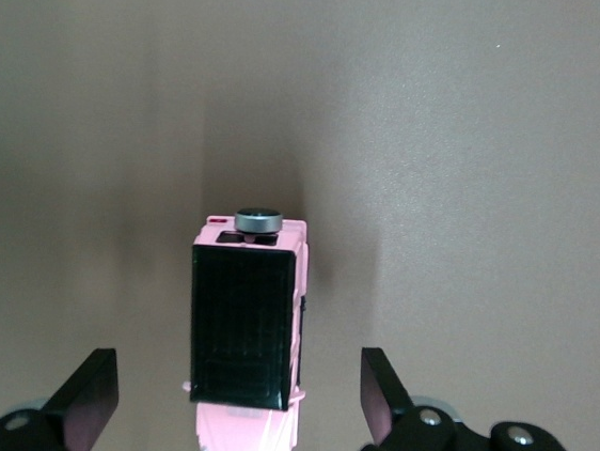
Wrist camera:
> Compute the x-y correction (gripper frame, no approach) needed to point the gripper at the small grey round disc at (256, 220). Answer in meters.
It's 0.006 meters to the right and 0.052 meters up.
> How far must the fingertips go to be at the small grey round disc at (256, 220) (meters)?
That's about 0.054 meters.
